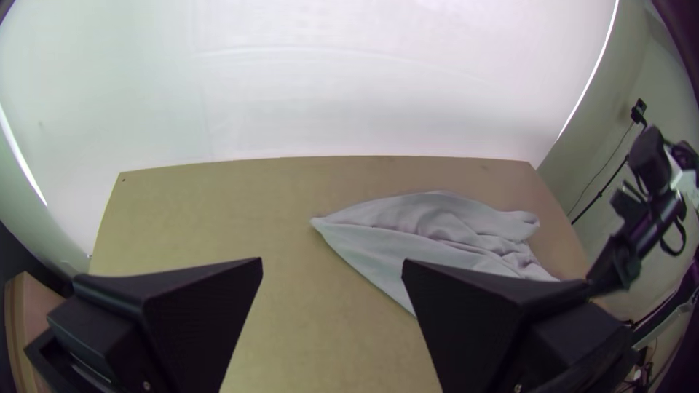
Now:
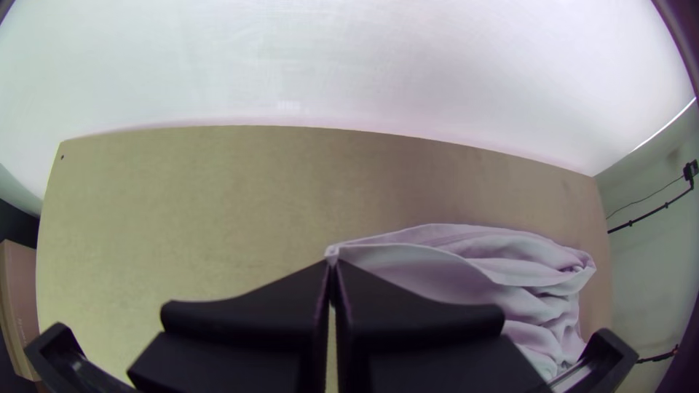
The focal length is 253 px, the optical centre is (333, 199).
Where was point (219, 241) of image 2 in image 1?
[239, 209]
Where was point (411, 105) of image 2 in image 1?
[337, 137]
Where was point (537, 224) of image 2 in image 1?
[453, 192]
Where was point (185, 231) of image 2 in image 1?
[219, 207]
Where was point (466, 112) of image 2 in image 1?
[374, 134]
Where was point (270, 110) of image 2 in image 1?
[261, 151]
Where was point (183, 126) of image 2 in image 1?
[213, 162]
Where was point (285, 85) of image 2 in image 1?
[268, 135]
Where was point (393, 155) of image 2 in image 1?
[331, 165]
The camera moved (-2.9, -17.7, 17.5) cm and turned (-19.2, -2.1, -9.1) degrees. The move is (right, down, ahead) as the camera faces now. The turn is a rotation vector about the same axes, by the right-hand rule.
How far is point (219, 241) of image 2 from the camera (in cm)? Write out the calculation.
Match in image 1: (239, 209)
Lens distortion: too large to triangulate
Depth by eye ≈ 20.8 cm
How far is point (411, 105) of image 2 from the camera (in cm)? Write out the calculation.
Match in image 1: (337, 137)
Lens distortion: too large to triangulate
Depth by eye ≈ 26.8 cm
